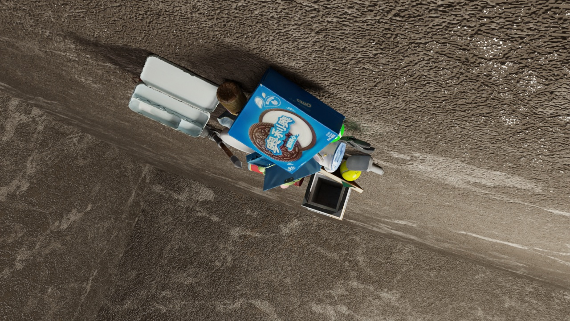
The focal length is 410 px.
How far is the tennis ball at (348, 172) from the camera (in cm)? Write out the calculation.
Edge pixels: (340, 166), (357, 179)
Real span across the view ≈ 6.7 cm
Span in pixels = √((357 − 340)² + (179 − 166)²) = 21 px
Depth = focal length × real span / span in pixels = 410 × 6.7 / 21 = 130.8 cm
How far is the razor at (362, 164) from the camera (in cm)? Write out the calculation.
Edge pixels: (345, 164), (383, 169)
Real span across the view ≈ 11.4 cm
Span in pixels = √((383 − 345)² + (169 − 164)²) = 38 px
Depth = focal length × real span / span in pixels = 410 × 11.4 / 38 = 123.0 cm
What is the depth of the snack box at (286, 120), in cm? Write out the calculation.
Edge pixels: (255, 89), (334, 139)
Real span across the view ≈ 21.3 cm
Span in pixels = √((334 − 255)² + (139 − 89)²) = 93 px
Depth = focal length × real span / span in pixels = 410 × 21.3 / 93 = 93.9 cm
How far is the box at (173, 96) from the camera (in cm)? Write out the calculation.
Edge pixels: (140, 74), (215, 108)
Real span across the view ≈ 21.6 cm
Span in pixels = √((215 − 140)² + (108 − 74)²) = 82 px
Depth = focal length × real span / span in pixels = 410 × 21.6 / 82 = 108.0 cm
